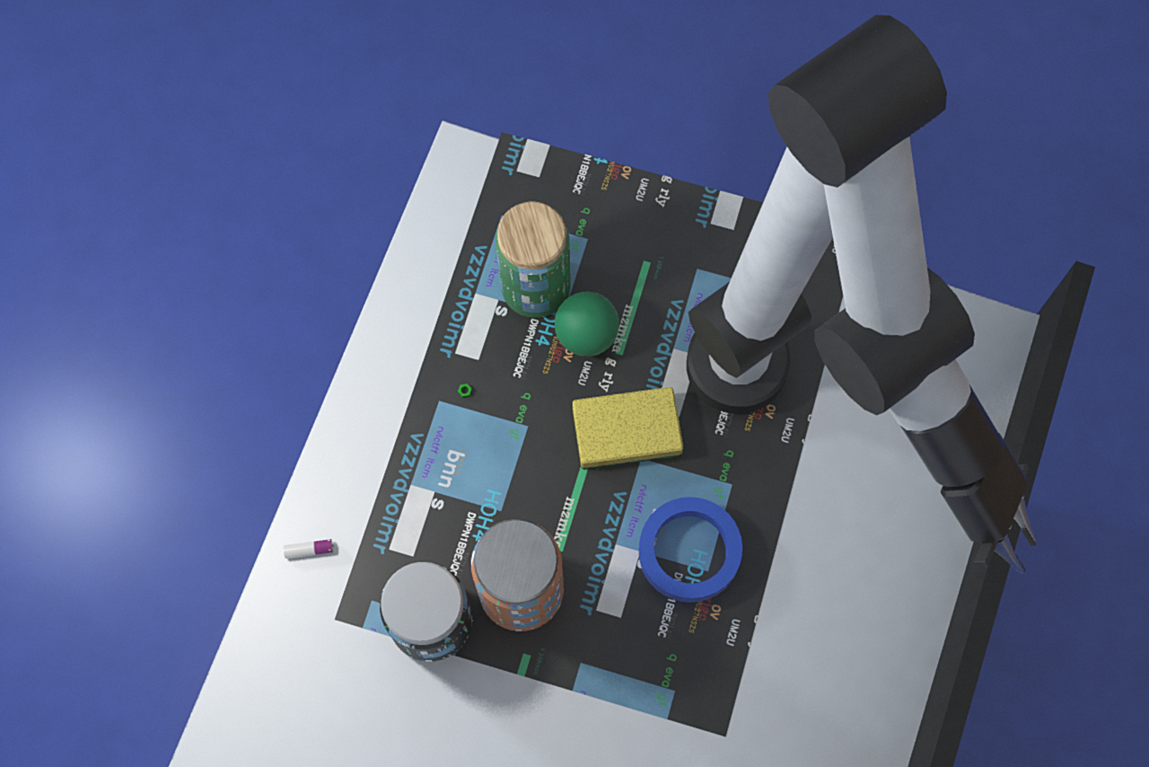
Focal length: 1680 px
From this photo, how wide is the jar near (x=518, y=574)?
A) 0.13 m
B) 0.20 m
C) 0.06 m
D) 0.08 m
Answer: D) 0.08 m
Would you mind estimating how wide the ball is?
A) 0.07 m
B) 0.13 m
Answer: A) 0.07 m
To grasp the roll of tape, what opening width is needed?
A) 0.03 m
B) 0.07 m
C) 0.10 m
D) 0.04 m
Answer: C) 0.10 m
